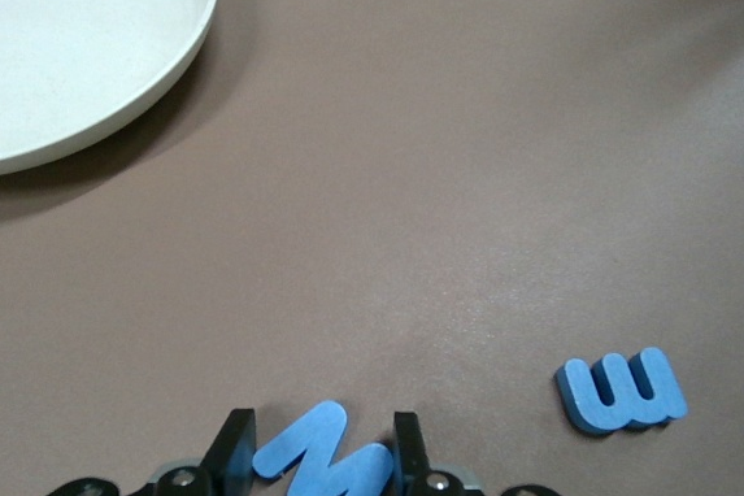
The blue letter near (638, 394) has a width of 2 cm.
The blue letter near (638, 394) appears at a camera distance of 16 cm.
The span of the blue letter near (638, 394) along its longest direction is 4 cm.
